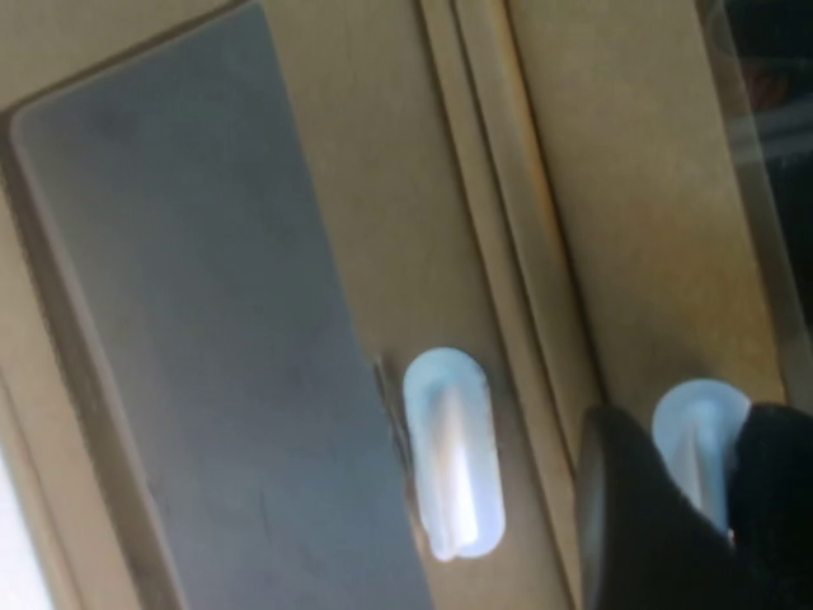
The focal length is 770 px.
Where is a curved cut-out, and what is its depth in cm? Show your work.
Position in the image: (447, 400)
Edges: (440, 349), (468, 557)
Apparent span = sqrt((468 - 440)^2 + (557 - 349)^2) = 210 px
Physical span: about 3.8 cm
Depth = focal length * physical span / apparent span = 770 * 3.8 / 210 = 13.9 cm
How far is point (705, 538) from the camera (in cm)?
6.9
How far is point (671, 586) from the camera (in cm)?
5.6
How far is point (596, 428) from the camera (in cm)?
10.5
